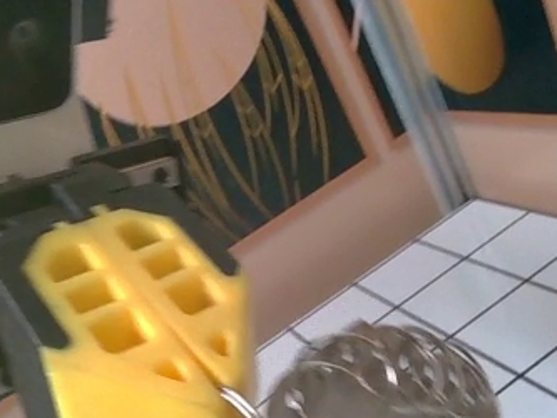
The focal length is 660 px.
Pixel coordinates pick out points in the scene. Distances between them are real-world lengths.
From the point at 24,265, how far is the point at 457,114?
31.03 inches

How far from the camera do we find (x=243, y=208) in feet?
2.745

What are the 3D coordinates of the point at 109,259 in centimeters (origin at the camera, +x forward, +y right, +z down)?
(14.7, -3.8, 1.2)

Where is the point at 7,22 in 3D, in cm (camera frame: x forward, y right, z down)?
(14.8, -6.0, -4.1)

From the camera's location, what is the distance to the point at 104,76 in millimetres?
754

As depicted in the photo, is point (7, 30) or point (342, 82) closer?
point (7, 30)

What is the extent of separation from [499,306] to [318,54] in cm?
37.9

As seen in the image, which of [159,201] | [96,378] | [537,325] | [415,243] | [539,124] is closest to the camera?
[96,378]

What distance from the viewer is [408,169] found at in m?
0.915

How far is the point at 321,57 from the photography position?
2.772 feet

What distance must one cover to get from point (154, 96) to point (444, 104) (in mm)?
369

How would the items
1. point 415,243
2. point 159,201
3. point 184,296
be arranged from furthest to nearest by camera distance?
1. point 415,243
2. point 159,201
3. point 184,296

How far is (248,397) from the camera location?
0.131 meters

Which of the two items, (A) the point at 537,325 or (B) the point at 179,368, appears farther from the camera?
(A) the point at 537,325

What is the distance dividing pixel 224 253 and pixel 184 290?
15mm

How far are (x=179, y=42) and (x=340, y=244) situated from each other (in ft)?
1.069

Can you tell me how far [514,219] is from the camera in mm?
793

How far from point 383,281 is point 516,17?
0.317 metres

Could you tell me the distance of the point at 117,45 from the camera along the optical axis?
0.755 metres

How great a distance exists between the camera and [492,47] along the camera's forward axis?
0.744 meters

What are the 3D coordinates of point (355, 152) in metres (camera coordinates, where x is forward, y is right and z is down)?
(0.882, 0.099, -0.070)

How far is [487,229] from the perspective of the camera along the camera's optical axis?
2.630ft

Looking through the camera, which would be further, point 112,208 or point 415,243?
point 415,243
